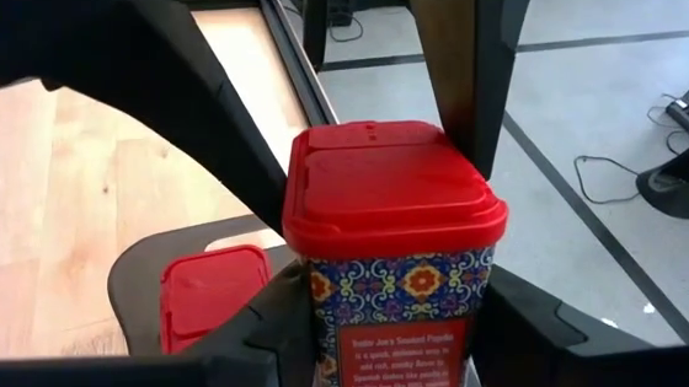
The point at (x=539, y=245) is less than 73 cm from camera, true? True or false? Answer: False.
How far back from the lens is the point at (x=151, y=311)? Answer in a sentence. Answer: Relative to the camera, the point at (x=151, y=311) sits at a depth of 19.7 cm.
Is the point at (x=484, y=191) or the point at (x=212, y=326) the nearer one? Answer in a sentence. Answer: Out of the point at (x=484, y=191) and the point at (x=212, y=326), closest to the camera is the point at (x=484, y=191).
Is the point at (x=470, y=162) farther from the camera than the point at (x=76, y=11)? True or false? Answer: True.
